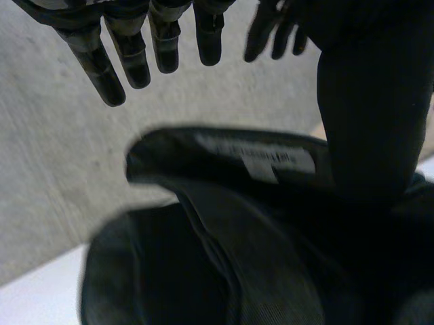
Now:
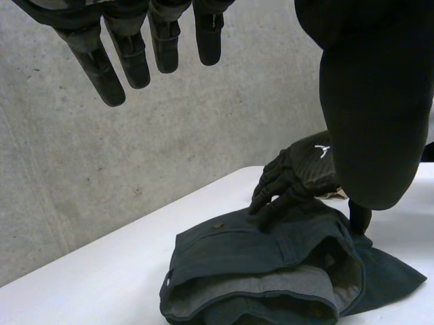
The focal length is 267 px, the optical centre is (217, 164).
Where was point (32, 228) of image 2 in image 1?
[38, 218]
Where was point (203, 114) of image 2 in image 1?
[223, 88]
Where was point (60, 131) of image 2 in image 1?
[62, 109]
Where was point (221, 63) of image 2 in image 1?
[240, 30]
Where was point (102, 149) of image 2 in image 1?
[111, 129]
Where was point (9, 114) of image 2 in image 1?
[4, 92]
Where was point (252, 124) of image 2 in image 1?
[278, 98]
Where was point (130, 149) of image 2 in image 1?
[142, 128]
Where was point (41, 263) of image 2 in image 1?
[51, 256]
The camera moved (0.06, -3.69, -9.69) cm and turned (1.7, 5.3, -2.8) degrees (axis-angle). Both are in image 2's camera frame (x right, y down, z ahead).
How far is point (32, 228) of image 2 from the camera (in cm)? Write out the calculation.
In image 1: (38, 218)
Lens distortion: small
Without the rotation = (38, 218) rotated by (-1.7, -5.3, 2.8) degrees = (-4, 220)
Parallax in x = -4 - 32 = -36 px
Pixels from centre = -4 - 217 = -221 px
Depth = (focal length * move right - pixels from centre * move ahead) / parallax = (267 * 0.06 - (-221) * (-9.69)) / (-36) = (16.02 - 2141.49) / (-36) = -2125.47 / (-36) = 59.0 cm
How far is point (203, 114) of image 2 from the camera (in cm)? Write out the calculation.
In image 1: (223, 88)
Lens distortion: small
Without the rotation = (223, 88) rotated by (-1.7, -5.3, 2.8) degrees = (202, 96)
Parallax in y = 96 - 114 = -18 px
Pixels from centre = 96 - 164 = -68 px
Depth = (focal length * move down - pixels from centre * move ahead) / parallax = (267 * (-3.69) - (-68) * (-9.69)) / (-18) = (-985.23 - 658.92) / (-18) = -1644.15 / (-18) = 91.3 cm
